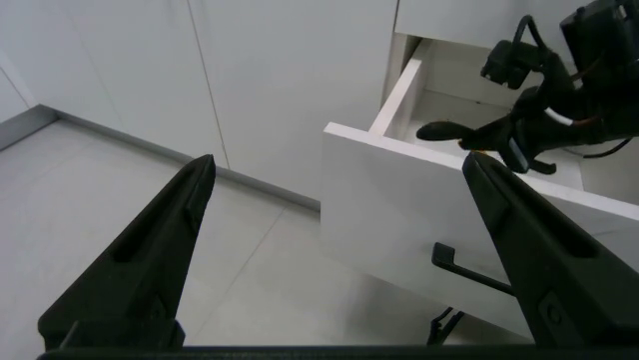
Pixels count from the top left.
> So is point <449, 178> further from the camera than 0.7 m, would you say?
nope
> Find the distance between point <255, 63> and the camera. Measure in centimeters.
61.2 cm
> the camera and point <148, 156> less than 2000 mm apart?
yep
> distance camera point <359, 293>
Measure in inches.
28.8 in
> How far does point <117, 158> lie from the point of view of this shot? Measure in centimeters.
101.1 cm
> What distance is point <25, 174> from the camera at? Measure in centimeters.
97.6 cm
